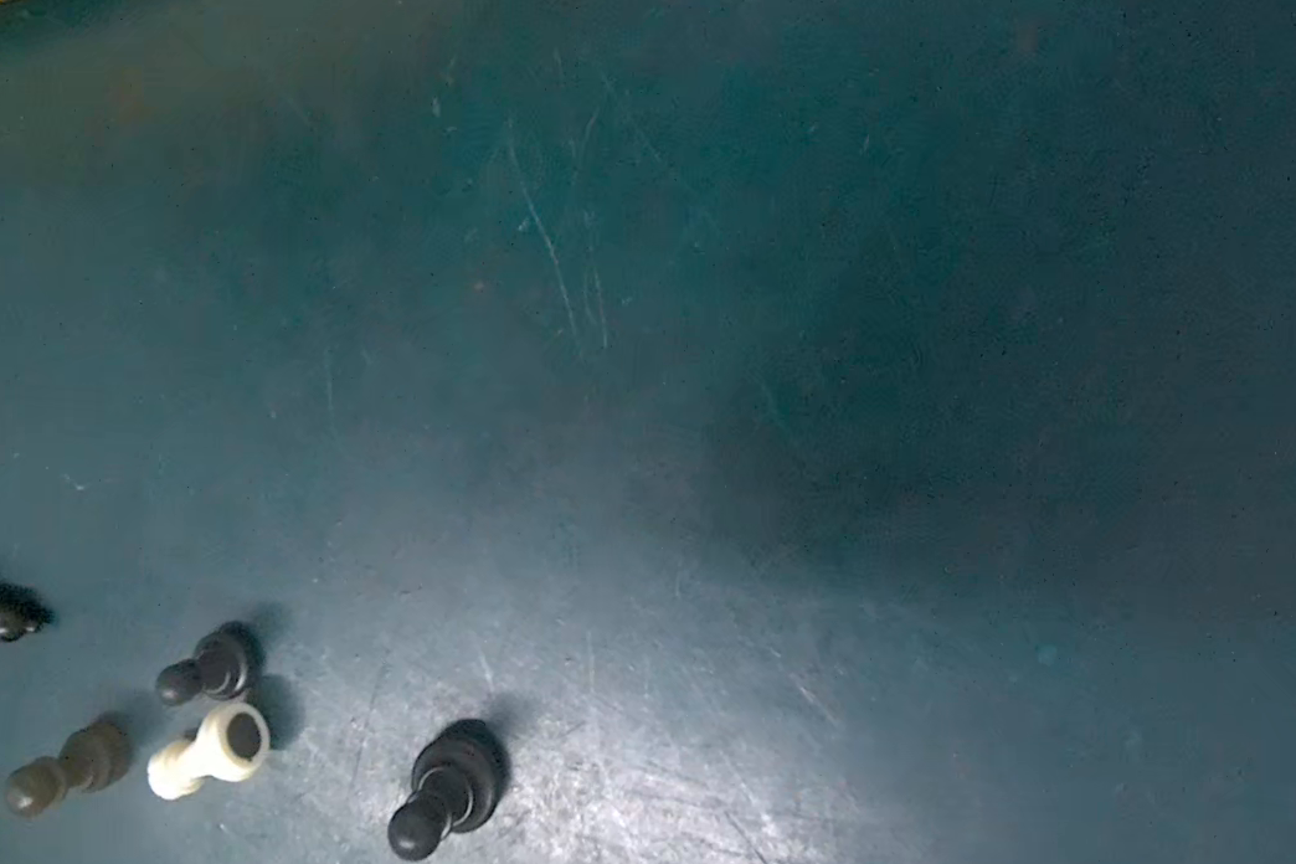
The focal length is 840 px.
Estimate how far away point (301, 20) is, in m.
0.197
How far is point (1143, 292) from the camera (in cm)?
16.2
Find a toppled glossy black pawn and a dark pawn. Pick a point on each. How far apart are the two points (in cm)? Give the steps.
Toppled glossy black pawn: at (222, 670), depth ≈ 20.7 cm
Dark pawn: at (462, 764), depth ≈ 19.2 cm
Gap across the image ≈ 6.4 cm
Depth gap = 20.7 - 19.2 = 1.5 cm
Straight-line distance = √(gap across the image² + depth gap²) = √(6.4² + 1.5²) = 6.6 cm
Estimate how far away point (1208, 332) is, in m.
0.160
